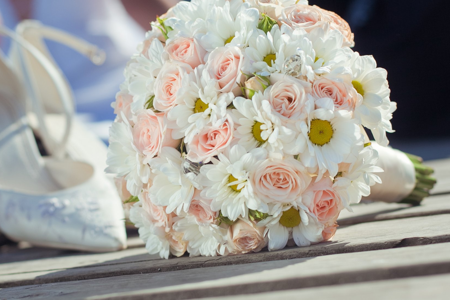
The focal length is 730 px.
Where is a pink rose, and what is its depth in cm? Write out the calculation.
Position in the image: (279, 180)
Opposite edges: (251, 183), (311, 177)
Size in the image = sqrt((311 - 251)^2 + (183 - 177)^2) = 60 px
Actual size: about 3.8 cm
Distance = focal length * actual size / size in the image = 730 * 3.8 / 60 = 46.2 cm
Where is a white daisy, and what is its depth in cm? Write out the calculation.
Position in the image: (372, 96)
Opposite edges: (356, 52), (384, 145)
Size in the image = sqrt((384 - 356)^2 + (145 - 52)^2) = 97 px
Actual size: about 6.5 cm
Distance = focal length * actual size / size in the image = 730 * 6.5 / 97 = 48.9 cm
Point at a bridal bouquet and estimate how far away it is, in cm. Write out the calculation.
Position in the image: (246, 123)
Opposite edges: (130, 220), (351, 37)
Size in the image = sqrt((351 - 130)^2 + (220 - 37)^2) = 287 px
Actual size: about 19.0 cm
Distance = focal length * actual size / size in the image = 730 * 19.0 / 287 = 48.3 cm
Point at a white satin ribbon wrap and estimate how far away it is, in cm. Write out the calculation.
Position in the image: (392, 176)
Opposite edges: (391, 202), (394, 149)
Size in the image = sqrt((394 - 391)^2 + (202 - 149)^2) = 53 px
Actual size: about 4.3 cm
Distance = focal length * actual size / size in the image = 730 * 4.3 / 53 = 59.2 cm
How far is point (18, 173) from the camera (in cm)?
75.1
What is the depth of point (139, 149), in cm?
49.7
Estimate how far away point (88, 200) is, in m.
0.637
